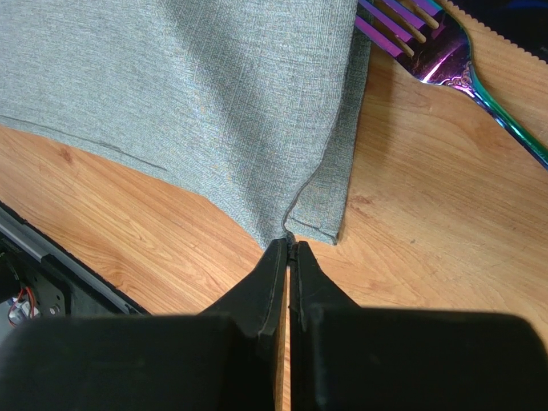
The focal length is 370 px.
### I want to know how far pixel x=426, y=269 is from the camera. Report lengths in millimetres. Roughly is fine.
I'd say 193 millimeters.

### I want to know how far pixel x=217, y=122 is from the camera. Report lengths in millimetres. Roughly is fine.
I'd say 203 millimeters.

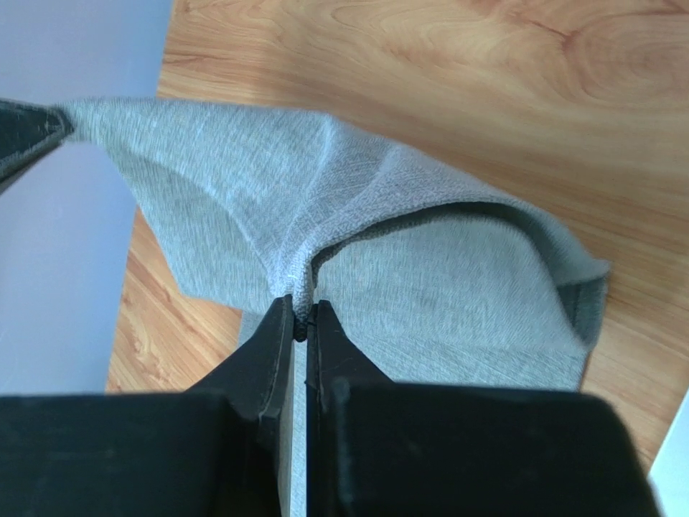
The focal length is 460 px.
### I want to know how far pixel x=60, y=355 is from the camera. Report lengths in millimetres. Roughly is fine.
I'd say 610 millimeters.

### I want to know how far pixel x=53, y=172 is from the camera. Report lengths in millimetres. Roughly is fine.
I'd say 515 millimeters.

